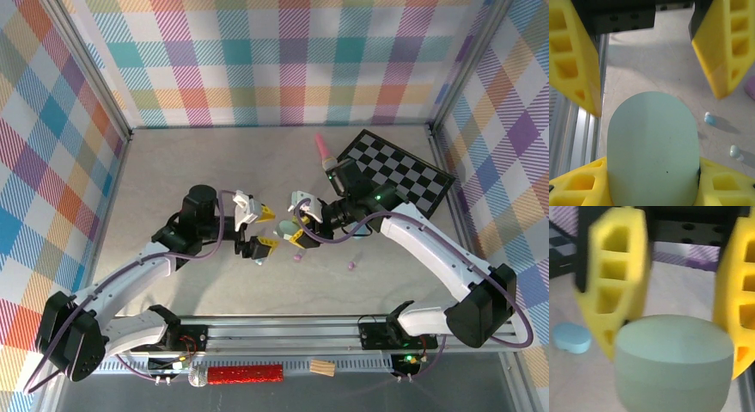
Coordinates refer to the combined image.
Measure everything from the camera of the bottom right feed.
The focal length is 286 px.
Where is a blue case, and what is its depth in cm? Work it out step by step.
Location: (571, 338)
Edge pixels: (551, 331), (590, 344)
Span in the image = sqrt((590 - 551)^2 + (344 - 331)^2) = 41 px
Physical span: about 6.1 cm
Depth = focal length * physical span / span in the image = 286 * 6.1 / 41 = 42.6 cm
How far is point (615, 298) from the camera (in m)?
0.118
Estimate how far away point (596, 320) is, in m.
0.113
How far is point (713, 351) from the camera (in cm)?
8.4
